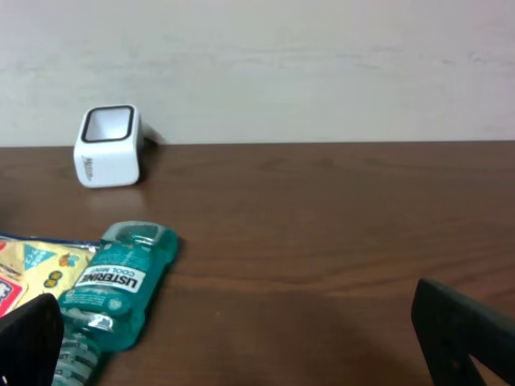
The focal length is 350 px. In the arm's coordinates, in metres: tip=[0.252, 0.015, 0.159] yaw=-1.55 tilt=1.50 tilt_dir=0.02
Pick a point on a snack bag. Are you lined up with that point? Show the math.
Snack bag: pixel (12, 271)
Where the gripper would land if it went straight down: below the picture
Gap right in the picture ≈ -0.200 m
Gap up in the picture ≈ 0.168 m
Picture right, in the arm's axes = (cos(yaw), sin(yaw)) = (cos(-1.55), sin(-1.55)) = (0.021, -1.000)
Picture up, in the arm's axes = (-sin(yaw), cos(yaw)) = (1.000, 0.021)
Move = gap right × picture right + gap up × picture up = -0.200 × (0.021, -1.000) + 0.168 × (1.000, 0.021) = (0.164, 0.204) m
New position = tip + move = (0.252, 0.015) + (0.164, 0.204) = (0.416, 0.219) m
Distance to move = √(0.164² + 0.204²) = 0.262 m
Lined up (within 0.02 m)? 0.262 ≥ 0.02, so no
